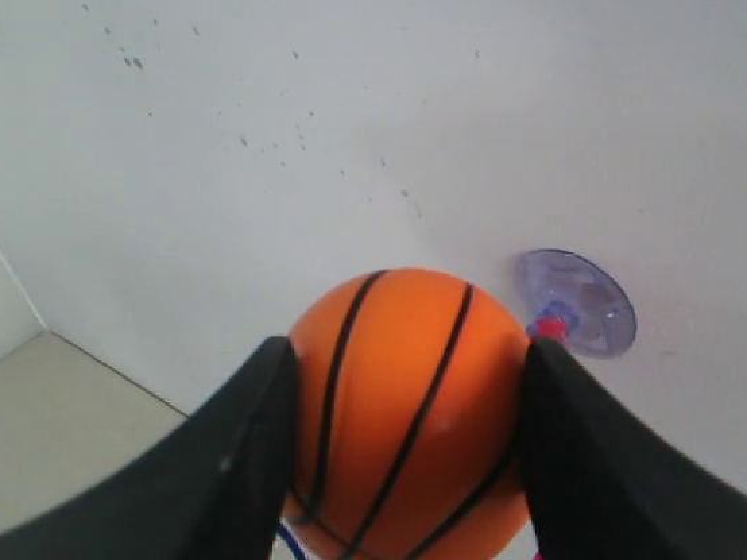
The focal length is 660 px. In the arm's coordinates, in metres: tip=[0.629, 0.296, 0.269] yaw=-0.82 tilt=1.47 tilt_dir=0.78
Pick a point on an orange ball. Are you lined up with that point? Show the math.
Orange ball: pixel (402, 405)
Spot straight below the gripper: (410, 385)
Gap right in the picture ~ 0.000 m
Gap up in the picture ~ -0.011 m
Picture right, in the arm's axes = (cos(yaw), sin(yaw)) = (cos(-0.82), sin(-0.82)) = (0.682, -0.731)
Picture up, in the arm's axes = (-sin(yaw), cos(yaw)) = (0.731, 0.682)
Move = gap right * picture right + gap up * picture up = 0.000 * (0.682, -0.731) + (-0.011) * (0.731, 0.682) = (-0.008, -0.008) m
Goal = tip + move = (0.629, 0.296) + (-0.008, -0.008) = (0.621, 0.288) m
Distance to move = sqrt((-0.008)**2 + (-0.008)**2) = 0.011 m
Lined up (within 0.02 m)? 0.011 < 0.02, so yes
